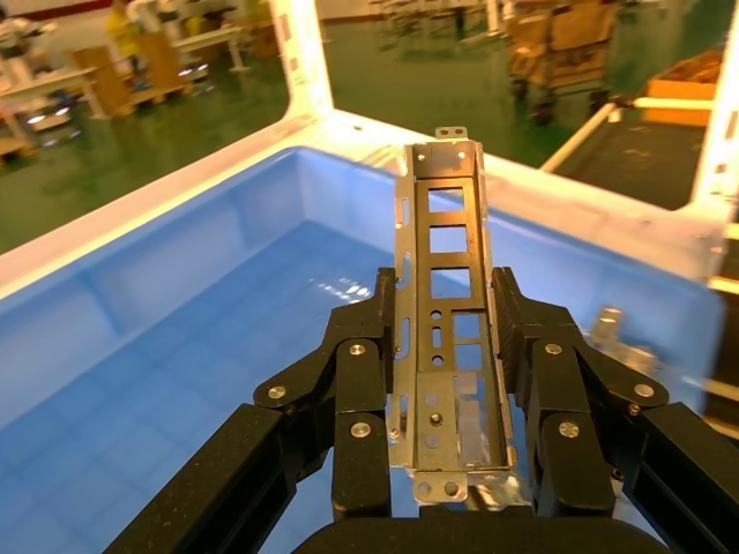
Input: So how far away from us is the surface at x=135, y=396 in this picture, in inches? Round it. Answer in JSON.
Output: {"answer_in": 14}
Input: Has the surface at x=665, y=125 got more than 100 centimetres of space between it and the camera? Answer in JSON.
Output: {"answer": true}
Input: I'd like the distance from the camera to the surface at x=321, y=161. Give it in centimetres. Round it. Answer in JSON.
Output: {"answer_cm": 46}
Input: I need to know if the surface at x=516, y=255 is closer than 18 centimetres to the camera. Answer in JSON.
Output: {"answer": false}
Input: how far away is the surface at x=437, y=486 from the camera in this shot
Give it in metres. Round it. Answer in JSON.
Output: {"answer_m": 0.12}
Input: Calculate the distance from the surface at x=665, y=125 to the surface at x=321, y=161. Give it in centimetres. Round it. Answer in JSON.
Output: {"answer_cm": 146}
